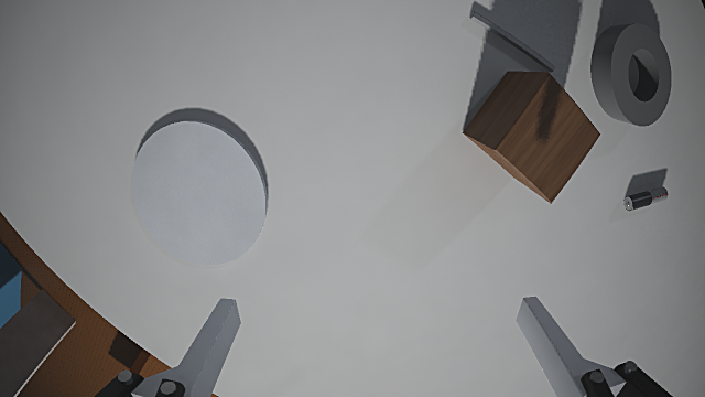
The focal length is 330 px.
When you look at this photo, can you tell me which of the two, the block near (533, 131) or the coaster near (199, 192), is positioned farther away from the camera that took it? Answer in a sentence.
Answer:
Comparing how far the block near (533, 131) and the coaster near (199, 192) are from the camera, the farther is the coaster.
distance camera the spot at (195, 138)
Answer in a sentence.
Answer:
The depth of the spot at (195, 138) is 16.2 centimeters.
Depth to the battery near (646, 199), please. Answer in a sentence.
Answer:
The battery near (646, 199) has a depth from the camera of 17.0 centimeters.
Depth reading at the spot at (423, 390)? Answer in a sentence.
Answer:
Measured from the camera, the spot at (423, 390) is 23.9 centimeters away.
How far is the spot at (159, 197) from me, looking through this camera? Answer in a sentence.
Answer:
The distance from the camera to the spot at (159, 197) comes out to 17.4 centimeters.
